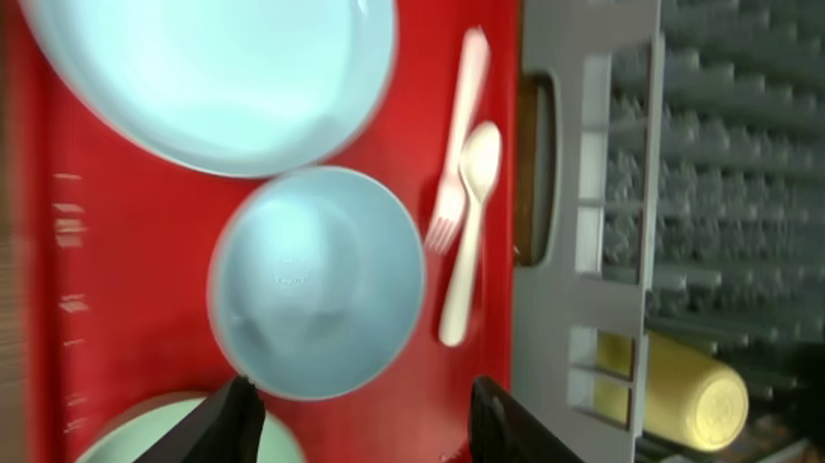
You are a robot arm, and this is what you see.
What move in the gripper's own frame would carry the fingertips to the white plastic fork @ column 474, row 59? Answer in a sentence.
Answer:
The fingertips will meet the white plastic fork @ column 474, row 59 after a gripper-frame move of 7.5cm right, 2.8cm up and 28.6cm forward.
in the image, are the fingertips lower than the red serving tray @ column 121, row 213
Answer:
Yes.
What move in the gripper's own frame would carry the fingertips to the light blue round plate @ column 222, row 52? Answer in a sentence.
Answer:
Reaching the light blue round plate @ column 222, row 52 means the fingers travel 7.6cm left, 4.2cm up and 20.4cm forward.
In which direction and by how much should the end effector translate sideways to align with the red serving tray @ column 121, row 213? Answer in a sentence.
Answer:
The arm's lateral step to align the jaws with the red serving tray @ column 121, row 213 is 12.1cm left.
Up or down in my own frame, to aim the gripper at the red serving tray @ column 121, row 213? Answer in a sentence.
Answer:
For pointing at the red serving tray @ column 121, row 213, the required vertical shift in the end effector's frame is down.
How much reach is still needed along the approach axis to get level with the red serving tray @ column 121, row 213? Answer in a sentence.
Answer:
Only counting the approach direction, the red serving tray @ column 121, row 213 is forward of the fingertip plane by 14.9cm.
